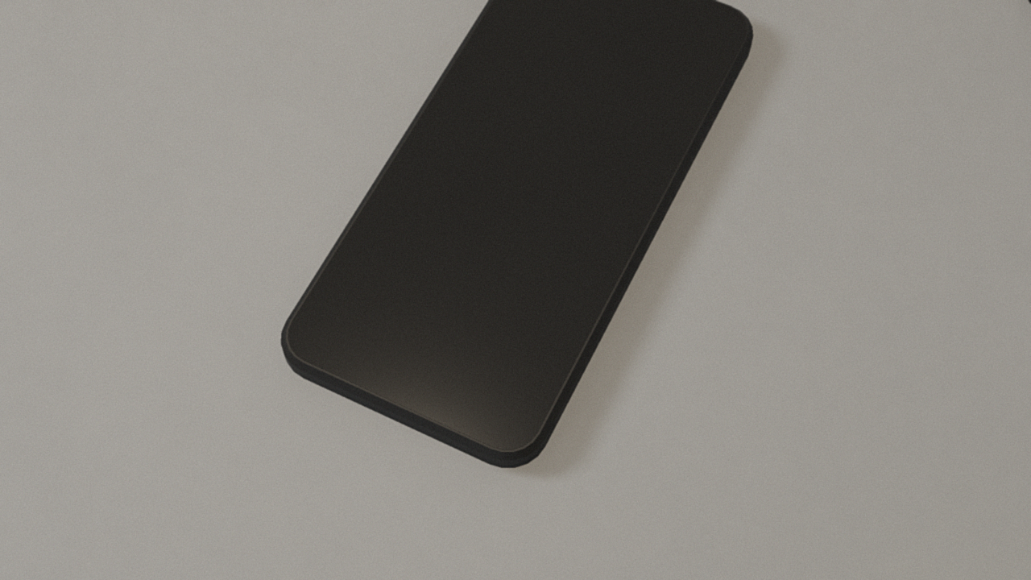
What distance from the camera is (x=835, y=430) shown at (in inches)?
13.85

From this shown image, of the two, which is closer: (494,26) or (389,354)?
(389,354)

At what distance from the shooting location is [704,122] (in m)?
0.38

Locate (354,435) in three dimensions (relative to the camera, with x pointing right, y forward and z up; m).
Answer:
(-0.039, 0.354, -0.035)

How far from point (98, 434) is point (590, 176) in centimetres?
13.7

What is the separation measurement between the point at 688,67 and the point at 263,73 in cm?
11.5

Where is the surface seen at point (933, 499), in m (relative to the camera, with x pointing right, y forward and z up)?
(0.097, 0.343, -0.049)

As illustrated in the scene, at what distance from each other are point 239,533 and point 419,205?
0.305 feet

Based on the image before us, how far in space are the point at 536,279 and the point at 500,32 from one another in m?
0.08

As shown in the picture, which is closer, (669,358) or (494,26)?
(669,358)

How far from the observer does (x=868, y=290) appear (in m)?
0.37

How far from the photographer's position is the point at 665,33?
39.7 centimetres

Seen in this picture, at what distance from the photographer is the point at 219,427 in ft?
1.17

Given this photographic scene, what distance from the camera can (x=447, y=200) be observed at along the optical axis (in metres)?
0.37

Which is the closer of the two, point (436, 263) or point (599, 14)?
point (436, 263)

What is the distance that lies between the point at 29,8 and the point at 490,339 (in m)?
0.17

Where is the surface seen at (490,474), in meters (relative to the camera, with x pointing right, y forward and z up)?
(-0.006, 0.348, -0.043)

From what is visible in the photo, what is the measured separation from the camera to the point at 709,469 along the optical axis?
1.141 ft

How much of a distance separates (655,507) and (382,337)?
0.252 ft

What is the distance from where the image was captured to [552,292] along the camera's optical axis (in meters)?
0.36

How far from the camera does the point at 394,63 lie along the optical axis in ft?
1.33
